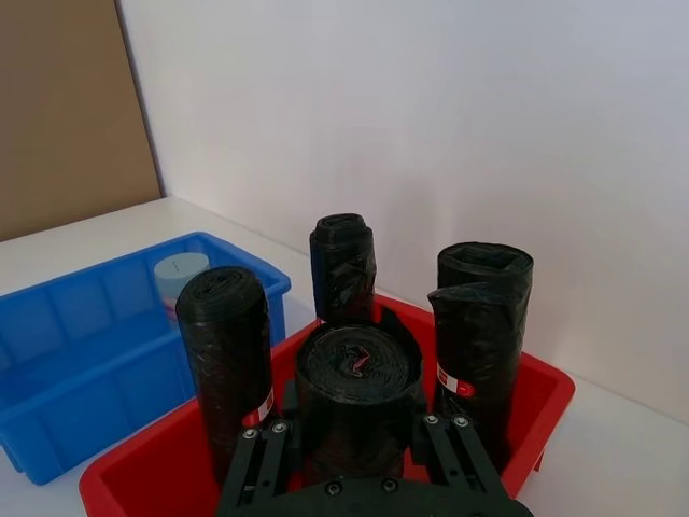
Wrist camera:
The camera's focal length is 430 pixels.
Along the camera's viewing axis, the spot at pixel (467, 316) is 0.211 m out.
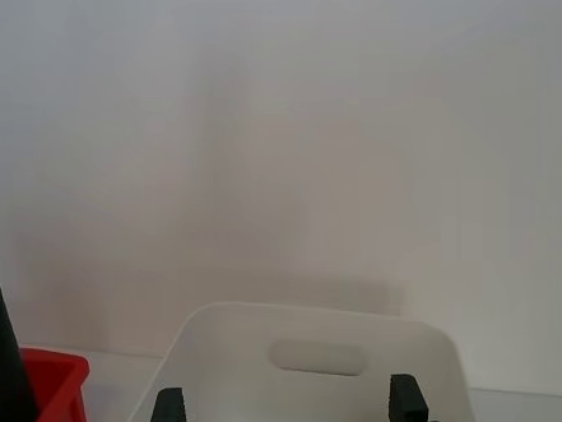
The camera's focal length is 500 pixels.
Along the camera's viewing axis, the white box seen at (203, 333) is 0.382 m out.
